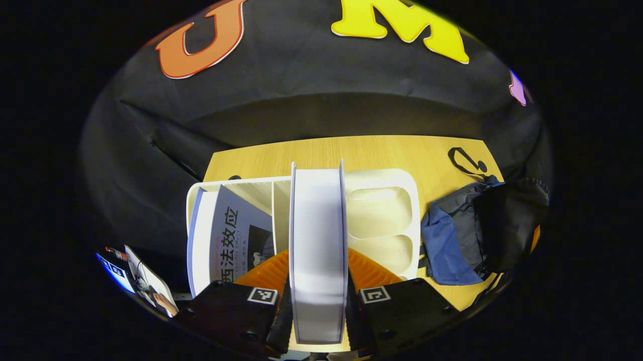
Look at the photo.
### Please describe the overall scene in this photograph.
A gripper with orange fingers holds a white, book-like object above a light wooden table. Beneath it is a white tray with compartments, one of which contains a book with Chinese characters on its cover, and a dark blue fabric item lies to the right. Black fabric with colourful letters hangs in the background.

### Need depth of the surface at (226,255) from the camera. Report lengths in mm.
~118 mm.

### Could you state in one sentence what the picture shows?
The picture shows a wide-angle view of a gripper holding a white, book-like object over a white compartmented container on a wooden table.

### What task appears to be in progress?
The gripper appears to be moving a white, book-like object into or out of a white container.

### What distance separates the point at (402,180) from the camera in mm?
~182 mm.

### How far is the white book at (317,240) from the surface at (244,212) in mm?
~107 mm.

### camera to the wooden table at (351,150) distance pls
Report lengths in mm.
~433 mm.

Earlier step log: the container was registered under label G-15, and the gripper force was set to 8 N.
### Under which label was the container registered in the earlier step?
The container was registered under label G-15.

